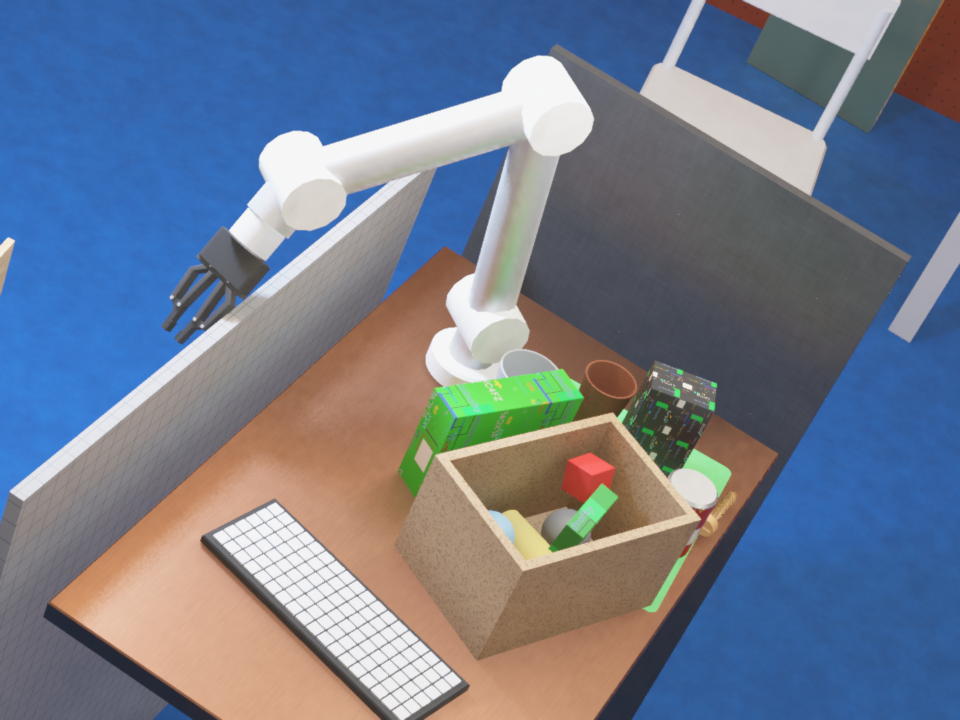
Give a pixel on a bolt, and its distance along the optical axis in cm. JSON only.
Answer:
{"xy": [717, 514], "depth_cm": 303.1}

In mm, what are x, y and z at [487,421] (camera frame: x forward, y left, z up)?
(2820, -10, -80)

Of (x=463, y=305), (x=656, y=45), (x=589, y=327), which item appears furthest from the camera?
(x=656, y=45)

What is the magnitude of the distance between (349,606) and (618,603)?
373mm

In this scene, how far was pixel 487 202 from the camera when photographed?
11.301ft

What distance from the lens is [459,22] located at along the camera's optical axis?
5709mm

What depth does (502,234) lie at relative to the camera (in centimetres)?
290.1

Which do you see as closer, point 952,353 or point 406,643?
point 406,643

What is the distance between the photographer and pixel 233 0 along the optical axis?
213.17 inches

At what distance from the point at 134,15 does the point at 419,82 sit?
72.7 centimetres

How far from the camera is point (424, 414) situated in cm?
283.4

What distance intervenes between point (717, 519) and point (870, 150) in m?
3.12

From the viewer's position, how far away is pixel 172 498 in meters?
2.73

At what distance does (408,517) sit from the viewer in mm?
2760

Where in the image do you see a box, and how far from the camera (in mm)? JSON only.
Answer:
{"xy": [584, 519], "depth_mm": 2744}

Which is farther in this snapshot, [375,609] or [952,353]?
[952,353]

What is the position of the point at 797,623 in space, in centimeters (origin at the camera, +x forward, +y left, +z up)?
(440.1, -64.8, -53.8)

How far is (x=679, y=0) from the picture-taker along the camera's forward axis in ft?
20.40

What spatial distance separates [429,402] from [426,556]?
0.21 m
